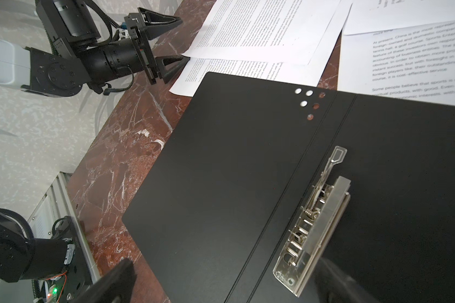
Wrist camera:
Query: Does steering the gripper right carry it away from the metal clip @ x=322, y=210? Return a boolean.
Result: false
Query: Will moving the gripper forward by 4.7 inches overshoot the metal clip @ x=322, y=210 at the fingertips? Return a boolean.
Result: true
